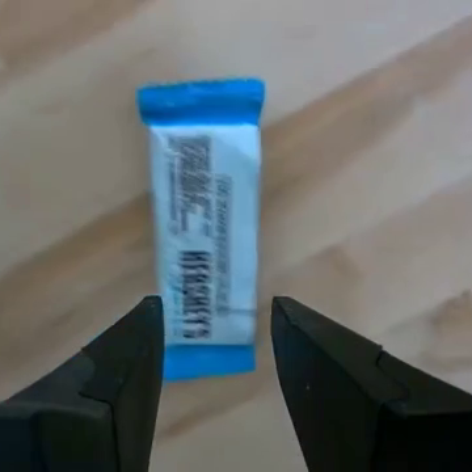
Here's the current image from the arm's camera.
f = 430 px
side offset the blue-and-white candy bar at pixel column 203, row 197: 4 mm left.
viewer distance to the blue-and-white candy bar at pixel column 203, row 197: 119 mm.
